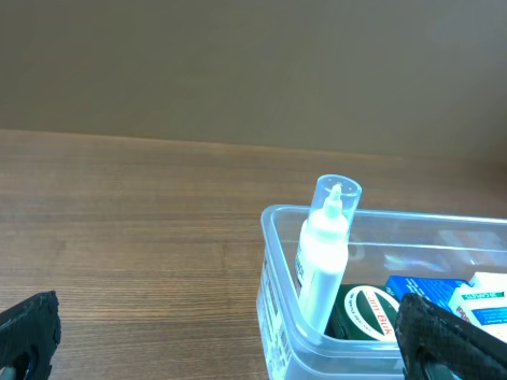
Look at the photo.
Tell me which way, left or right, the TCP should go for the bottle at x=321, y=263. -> Right
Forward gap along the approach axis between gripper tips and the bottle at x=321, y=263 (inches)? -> 4.5 inches
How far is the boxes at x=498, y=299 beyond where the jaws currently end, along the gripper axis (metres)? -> 0.134 metres
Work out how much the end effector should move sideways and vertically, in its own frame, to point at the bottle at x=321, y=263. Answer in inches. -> Right: 2.4 inches / down: 3.0 inches
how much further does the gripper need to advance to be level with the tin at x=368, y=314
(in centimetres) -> 13.8 centimetres
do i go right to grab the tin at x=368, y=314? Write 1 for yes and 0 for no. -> 1
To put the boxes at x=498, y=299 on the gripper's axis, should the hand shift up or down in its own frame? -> Down
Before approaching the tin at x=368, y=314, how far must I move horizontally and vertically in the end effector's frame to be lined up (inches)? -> Right: 4.4 inches / down: 5.7 inches
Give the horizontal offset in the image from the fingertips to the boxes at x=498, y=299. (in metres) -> Right: 0.210 metres
